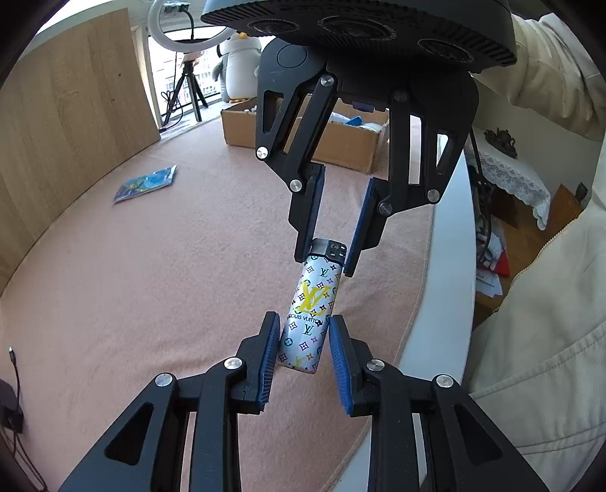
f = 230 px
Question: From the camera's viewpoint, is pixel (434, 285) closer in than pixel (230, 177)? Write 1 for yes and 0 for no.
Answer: 1

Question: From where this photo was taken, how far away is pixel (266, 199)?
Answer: Maybe 25.8 cm.

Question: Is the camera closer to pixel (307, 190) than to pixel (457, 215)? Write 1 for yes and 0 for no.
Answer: 1

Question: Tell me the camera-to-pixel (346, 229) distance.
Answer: The camera is 22.6 cm from pixel (346, 229).

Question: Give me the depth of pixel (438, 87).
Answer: 6.2 cm from the camera.

